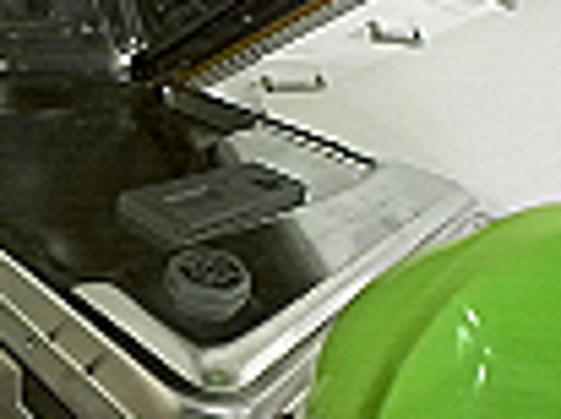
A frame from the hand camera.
Next: the point at [503, 389] or the point at [100, 280], which is closer to the camera?
A) the point at [100, 280] B) the point at [503, 389]
B
Please compare the point at [127, 2] and the point at [443, 394] and say which is nearer to the camera.
A) the point at [127, 2] B) the point at [443, 394]
B
How far is the point at [247, 280] from where the picture was taken?
A) 10.4cm B) 30.1cm C) 17.7cm
B
what is distance of the point at [122, 13] to the camera
A) 134.2cm B) 89.8cm C) 200.8cm
B
Work out how far the point at [127, 2] is from the point at [122, 13].
2.2cm
Checking: how far is the point at [558, 274] from my camera right now?
A) 5.4cm B) 3.2cm C) 9.3cm D) 16.1cm
D
